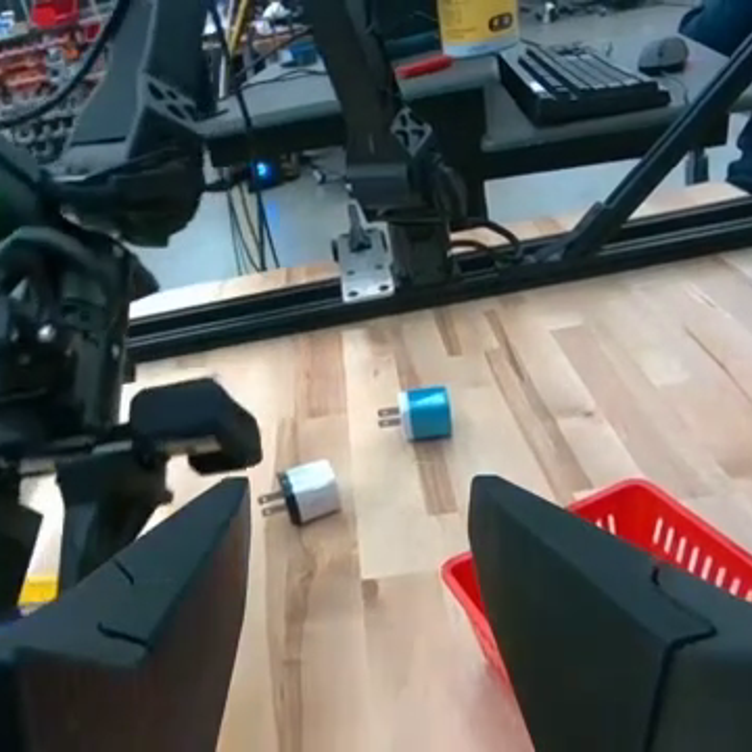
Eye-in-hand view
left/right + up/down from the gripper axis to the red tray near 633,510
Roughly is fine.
right: 15 centimetres, down: 11 centimetres
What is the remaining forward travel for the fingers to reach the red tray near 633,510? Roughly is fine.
roughly 18 centimetres
